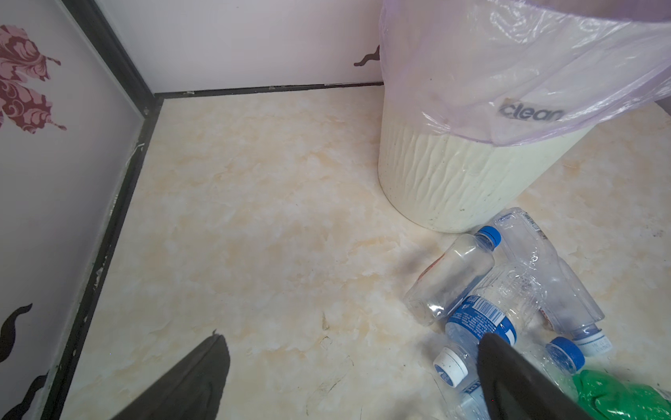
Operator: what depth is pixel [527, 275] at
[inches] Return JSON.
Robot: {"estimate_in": 12.8}
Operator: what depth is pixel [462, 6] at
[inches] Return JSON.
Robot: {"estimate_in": 6.5}
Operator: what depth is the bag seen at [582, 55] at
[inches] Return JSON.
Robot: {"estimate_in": 6.2}
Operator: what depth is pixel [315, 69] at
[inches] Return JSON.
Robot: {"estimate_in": 23.3}
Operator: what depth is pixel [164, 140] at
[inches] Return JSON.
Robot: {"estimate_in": 19.8}
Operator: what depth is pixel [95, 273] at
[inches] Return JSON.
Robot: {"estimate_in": 16.9}
